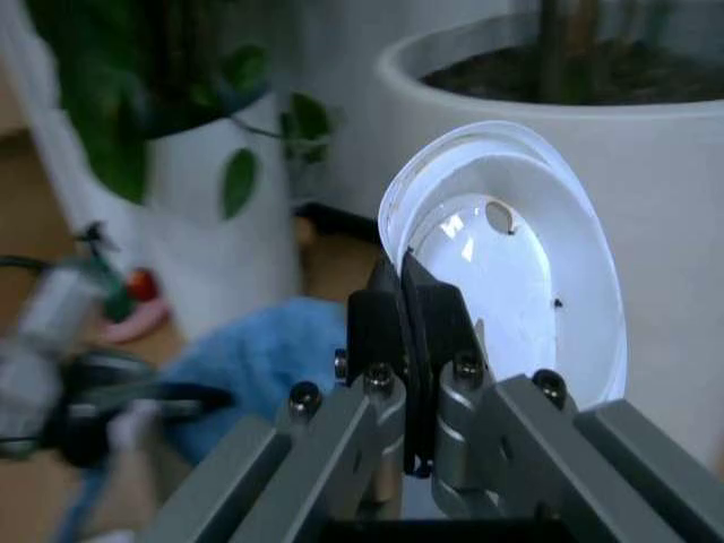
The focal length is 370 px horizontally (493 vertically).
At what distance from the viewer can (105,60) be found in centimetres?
49.5

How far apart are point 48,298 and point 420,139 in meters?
0.323

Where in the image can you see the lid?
(515, 273)

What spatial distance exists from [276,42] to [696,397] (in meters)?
1.079

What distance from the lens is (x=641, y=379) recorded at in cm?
27.5

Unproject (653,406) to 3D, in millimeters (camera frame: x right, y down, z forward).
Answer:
(230, 77, 284)

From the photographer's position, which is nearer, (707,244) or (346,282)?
(707,244)

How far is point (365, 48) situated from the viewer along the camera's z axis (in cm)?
90.8

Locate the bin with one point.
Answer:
(266,351)

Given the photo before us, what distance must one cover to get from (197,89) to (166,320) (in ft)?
1.870

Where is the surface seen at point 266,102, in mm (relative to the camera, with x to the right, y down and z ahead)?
(-184, -257, 725)

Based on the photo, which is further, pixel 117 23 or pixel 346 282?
pixel 346 282

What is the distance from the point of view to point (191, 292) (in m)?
0.819

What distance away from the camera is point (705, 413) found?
287 millimetres

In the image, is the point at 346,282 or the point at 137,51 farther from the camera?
the point at 346,282

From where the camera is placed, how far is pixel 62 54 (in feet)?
1.663

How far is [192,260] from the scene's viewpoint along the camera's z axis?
2.538 ft

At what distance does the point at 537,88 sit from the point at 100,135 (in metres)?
0.594

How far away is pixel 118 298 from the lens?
39.73 inches
